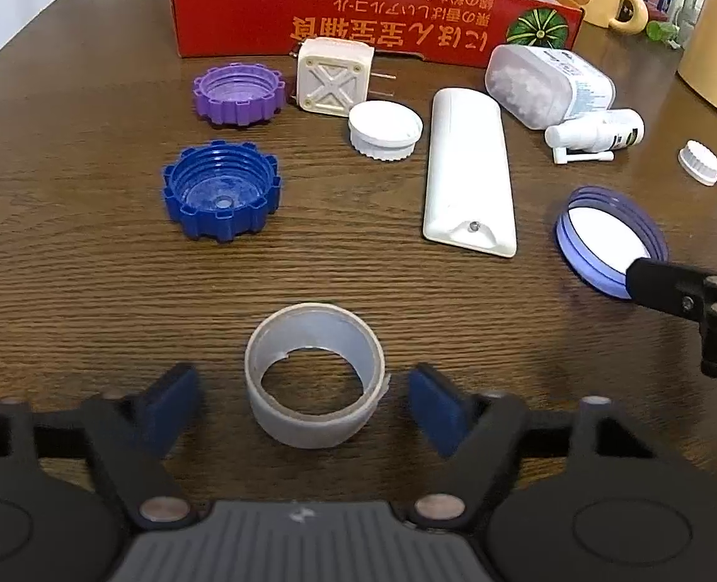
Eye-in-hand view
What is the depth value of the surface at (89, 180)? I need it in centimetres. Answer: It's 21.8 centimetres away.
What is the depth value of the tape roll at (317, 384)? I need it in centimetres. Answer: It's 16.9 centimetres away.
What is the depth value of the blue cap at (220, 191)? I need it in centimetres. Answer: It's 20.7 centimetres away.
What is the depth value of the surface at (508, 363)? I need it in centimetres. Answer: It's 18.4 centimetres away.
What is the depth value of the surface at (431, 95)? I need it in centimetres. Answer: It's 30.6 centimetres away.
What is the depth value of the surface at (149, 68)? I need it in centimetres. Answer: It's 29.8 centimetres away.
